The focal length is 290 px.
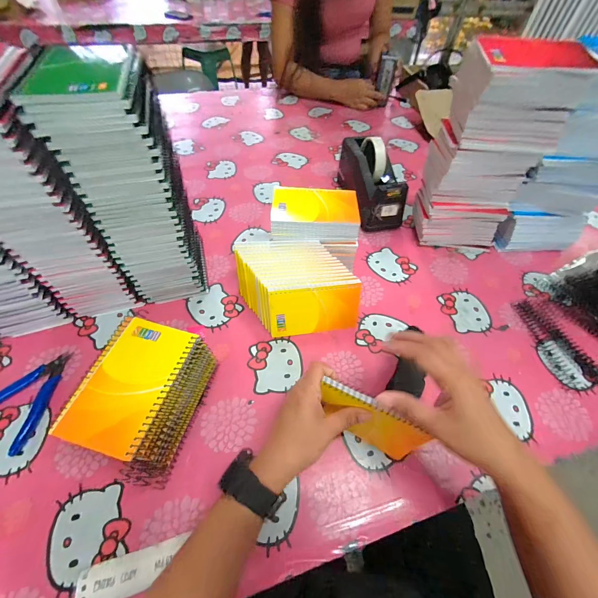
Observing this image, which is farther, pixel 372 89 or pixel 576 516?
pixel 372 89

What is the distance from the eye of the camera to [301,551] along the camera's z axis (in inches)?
11.58

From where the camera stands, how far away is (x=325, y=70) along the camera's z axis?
3.394 feet

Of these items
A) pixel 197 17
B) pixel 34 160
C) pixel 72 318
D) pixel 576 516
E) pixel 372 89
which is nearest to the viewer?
pixel 576 516

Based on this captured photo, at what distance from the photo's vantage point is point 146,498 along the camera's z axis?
0.312 meters

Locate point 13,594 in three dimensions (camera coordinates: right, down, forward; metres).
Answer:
(-0.265, 0.274, 0.268)

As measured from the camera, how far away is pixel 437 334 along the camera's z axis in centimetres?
44.5

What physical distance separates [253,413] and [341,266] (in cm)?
23.2

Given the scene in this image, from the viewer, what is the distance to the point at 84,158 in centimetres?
27.9

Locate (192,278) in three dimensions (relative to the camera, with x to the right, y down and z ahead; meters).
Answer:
(-0.163, -0.032, 0.442)

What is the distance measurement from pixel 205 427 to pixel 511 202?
59.0cm

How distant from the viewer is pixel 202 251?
0.524m

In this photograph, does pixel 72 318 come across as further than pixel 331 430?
Yes

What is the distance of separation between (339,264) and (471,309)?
0.241m

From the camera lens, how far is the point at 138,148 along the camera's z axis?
0.285 m

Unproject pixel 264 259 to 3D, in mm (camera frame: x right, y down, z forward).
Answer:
(-51, -58, 423)

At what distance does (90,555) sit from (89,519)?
3.1cm

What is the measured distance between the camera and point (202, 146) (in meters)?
0.756

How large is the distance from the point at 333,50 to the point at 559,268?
1.004 meters

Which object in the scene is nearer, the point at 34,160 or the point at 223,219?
the point at 34,160

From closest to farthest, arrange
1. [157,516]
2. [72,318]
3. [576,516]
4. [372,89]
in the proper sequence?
[576,516]
[157,516]
[72,318]
[372,89]

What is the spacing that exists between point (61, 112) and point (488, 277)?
62.2 cm

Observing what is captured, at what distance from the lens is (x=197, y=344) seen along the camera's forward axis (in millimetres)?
340
